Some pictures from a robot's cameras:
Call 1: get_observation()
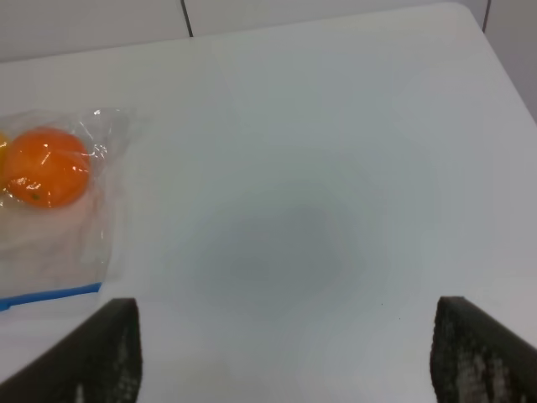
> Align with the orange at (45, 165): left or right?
left
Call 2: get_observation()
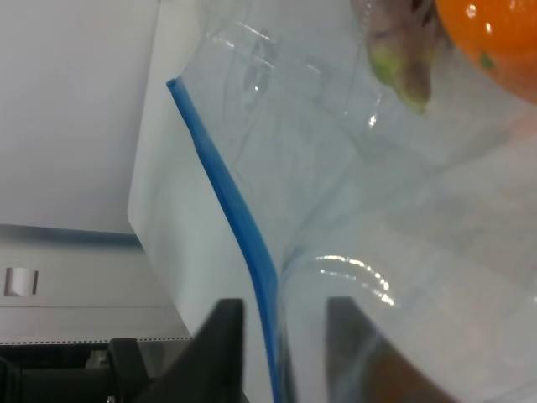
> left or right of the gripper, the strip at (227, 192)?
left
